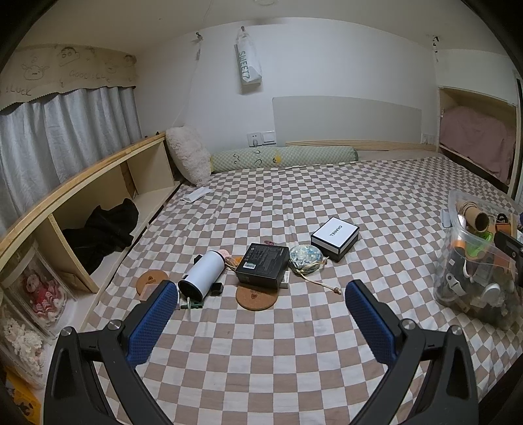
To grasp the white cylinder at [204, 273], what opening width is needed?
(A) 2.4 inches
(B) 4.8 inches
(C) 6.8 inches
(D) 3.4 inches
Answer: A
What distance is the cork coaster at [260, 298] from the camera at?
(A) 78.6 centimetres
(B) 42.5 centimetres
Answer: B
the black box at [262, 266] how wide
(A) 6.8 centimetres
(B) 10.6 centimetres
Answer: B
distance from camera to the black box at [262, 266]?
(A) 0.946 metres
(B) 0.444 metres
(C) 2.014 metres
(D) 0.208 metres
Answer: B
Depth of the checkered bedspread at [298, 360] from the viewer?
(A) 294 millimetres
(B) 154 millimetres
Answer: A
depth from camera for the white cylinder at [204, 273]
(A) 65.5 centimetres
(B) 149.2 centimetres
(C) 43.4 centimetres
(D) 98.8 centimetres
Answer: C
